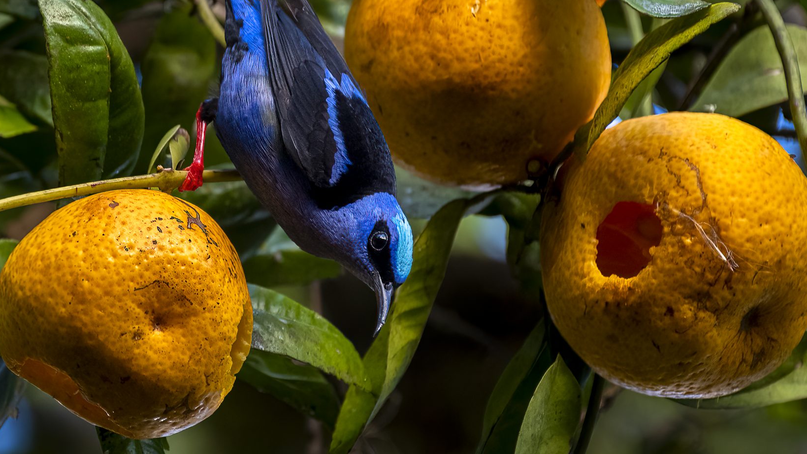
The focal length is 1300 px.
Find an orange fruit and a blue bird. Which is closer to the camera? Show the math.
Orange fruit: pixel (683, 255), depth ≈ 27.5 cm
Blue bird: pixel (305, 132), depth ≈ 35.1 cm
Depths: 27.5 < 35.1
Closer: orange fruit
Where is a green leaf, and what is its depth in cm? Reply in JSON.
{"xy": [398, 332], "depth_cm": 31.7}
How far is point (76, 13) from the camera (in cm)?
29.4
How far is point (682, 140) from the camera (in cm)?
28.4
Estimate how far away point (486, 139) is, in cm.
30.6
